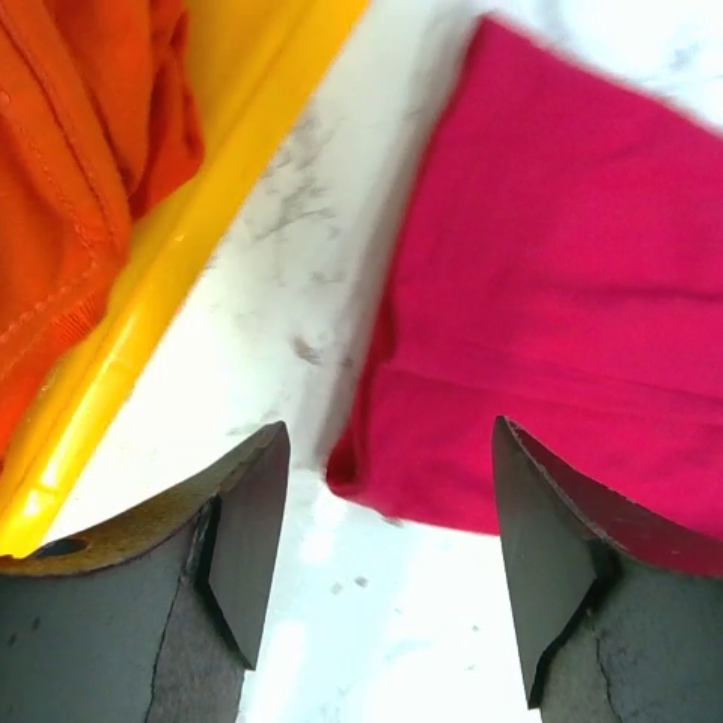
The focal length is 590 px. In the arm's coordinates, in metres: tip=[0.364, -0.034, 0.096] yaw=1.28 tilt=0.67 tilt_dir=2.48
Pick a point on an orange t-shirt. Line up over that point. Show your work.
Orange t-shirt: at (9, 225)
Where the gripper would land: (326, 356)
Offset right in the image ≈ -0.080 m
Offset up in the image ≈ 0.053 m
Image right, in the arm's axes = (cos(yaw), sin(yaw)) = (cos(1.28), sin(1.28)) = (0.287, 0.958)
Image up, in the arm's axes = (-sin(yaw), cos(yaw)) = (-0.958, 0.287)
Move = offset right × image right + offset up × image up = -0.080 × (0.287, 0.958) + 0.053 × (-0.958, 0.287) = (-0.074, -0.061) m
Goal = tip + move = (0.364, -0.034) + (-0.074, -0.061) = (0.290, -0.095) m
Distance to move = √((-0.074)² + (-0.061)²) = 0.096 m
Lined up before the move (within 0.02 m)? 0.096 ≥ 0.02, so no
